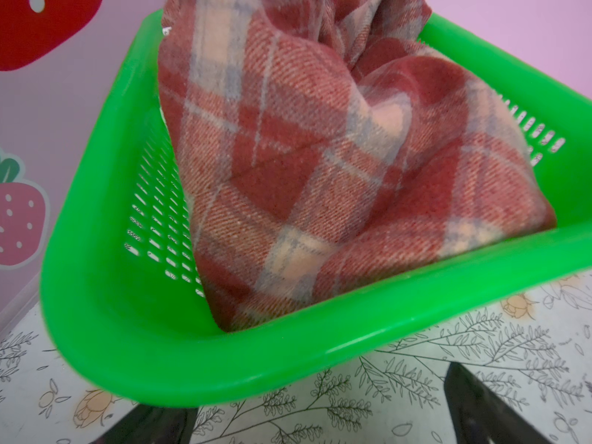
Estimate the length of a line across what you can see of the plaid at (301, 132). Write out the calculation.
Real span ≈ 17.2 cm
Edge pixels: (180, 173), (473, 75)
Span in the image = √((473 − 180)² + (173 − 75)²) = 309 px
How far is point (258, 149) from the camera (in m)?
0.118
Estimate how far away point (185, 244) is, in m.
0.142
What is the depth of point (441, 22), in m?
0.224
